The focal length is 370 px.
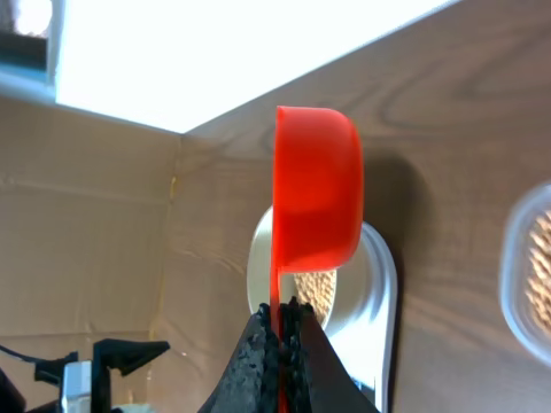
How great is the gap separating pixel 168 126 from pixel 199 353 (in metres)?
0.624

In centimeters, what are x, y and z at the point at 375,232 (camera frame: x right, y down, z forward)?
(11.4, 2.9, 42.5)

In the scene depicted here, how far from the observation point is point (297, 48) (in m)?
0.530

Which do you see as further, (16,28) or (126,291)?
(126,291)

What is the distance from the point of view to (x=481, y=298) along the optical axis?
0.329 meters

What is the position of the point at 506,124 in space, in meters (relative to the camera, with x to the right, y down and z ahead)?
(0.206, -0.073, 0.330)

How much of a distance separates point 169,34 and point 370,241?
0.414 meters

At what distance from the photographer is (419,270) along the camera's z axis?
38.5 cm

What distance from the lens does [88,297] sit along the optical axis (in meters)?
1.019

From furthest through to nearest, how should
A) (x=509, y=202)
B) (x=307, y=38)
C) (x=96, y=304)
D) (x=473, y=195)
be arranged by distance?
(x=96, y=304), (x=307, y=38), (x=473, y=195), (x=509, y=202)

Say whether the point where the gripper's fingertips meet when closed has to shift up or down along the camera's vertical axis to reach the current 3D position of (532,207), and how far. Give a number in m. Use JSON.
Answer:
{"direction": "up", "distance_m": 0.034}

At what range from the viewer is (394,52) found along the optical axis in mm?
451

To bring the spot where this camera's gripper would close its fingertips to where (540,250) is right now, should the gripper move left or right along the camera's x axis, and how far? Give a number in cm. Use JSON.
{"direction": "right", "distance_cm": 17.7}

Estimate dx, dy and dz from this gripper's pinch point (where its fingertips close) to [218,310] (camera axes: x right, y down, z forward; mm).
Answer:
(-114, 176, 660)

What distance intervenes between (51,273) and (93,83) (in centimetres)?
51.7

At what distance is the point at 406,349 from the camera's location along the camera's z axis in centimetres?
38.5

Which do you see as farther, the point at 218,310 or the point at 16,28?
the point at 16,28

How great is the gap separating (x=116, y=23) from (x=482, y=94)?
493 mm

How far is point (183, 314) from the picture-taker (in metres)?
0.918

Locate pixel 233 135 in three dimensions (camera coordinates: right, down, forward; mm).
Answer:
(-91, -153, 808)

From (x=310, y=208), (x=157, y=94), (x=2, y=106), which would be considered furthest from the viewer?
(x=2, y=106)

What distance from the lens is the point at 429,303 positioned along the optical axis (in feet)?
1.215

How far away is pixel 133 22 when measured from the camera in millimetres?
525

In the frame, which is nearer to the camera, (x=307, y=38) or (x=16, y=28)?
(x=307, y=38)

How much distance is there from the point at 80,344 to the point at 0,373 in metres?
0.712

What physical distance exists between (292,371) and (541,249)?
248 mm

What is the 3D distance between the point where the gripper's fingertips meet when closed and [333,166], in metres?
0.050
